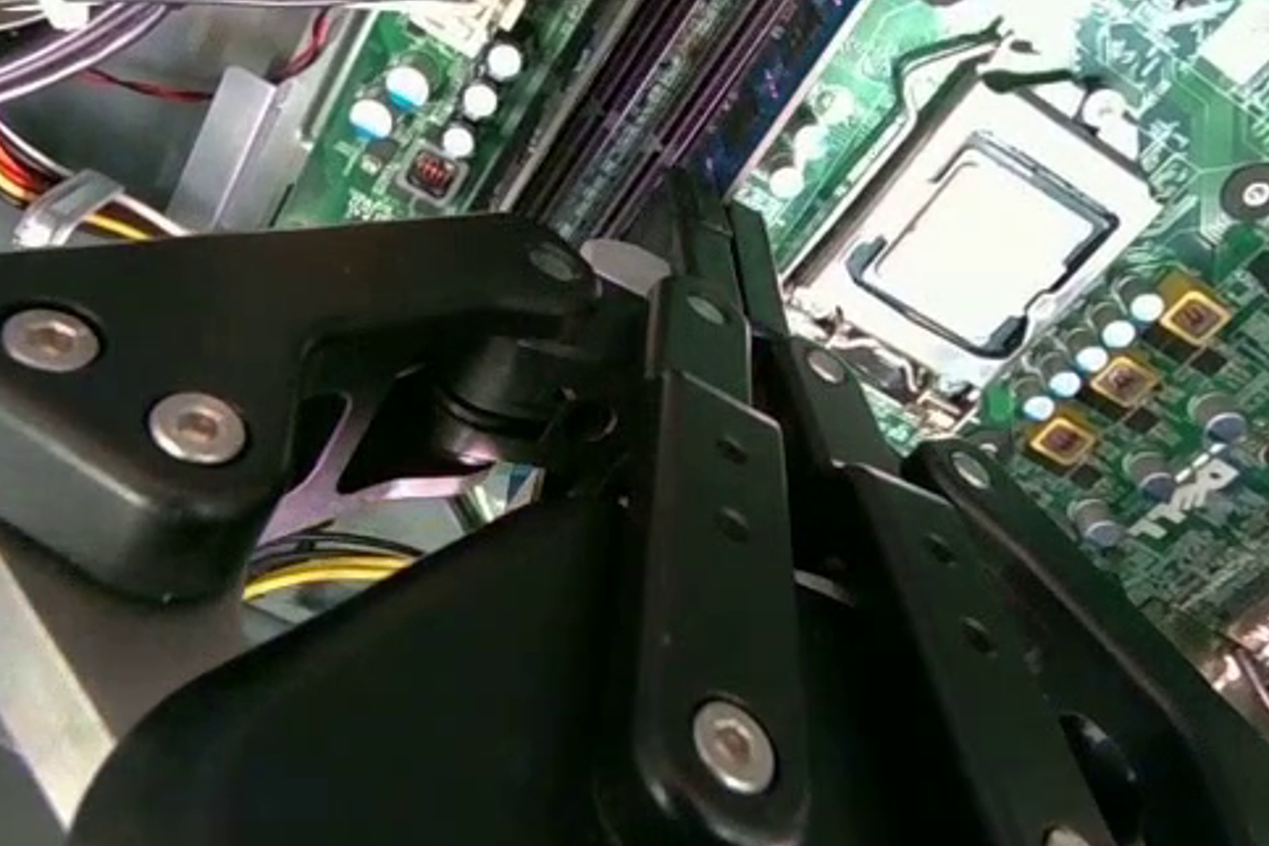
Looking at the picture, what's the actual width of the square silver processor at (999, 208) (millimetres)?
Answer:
roughly 55 mm
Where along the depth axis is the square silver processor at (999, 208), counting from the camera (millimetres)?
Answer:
roughly 195 mm
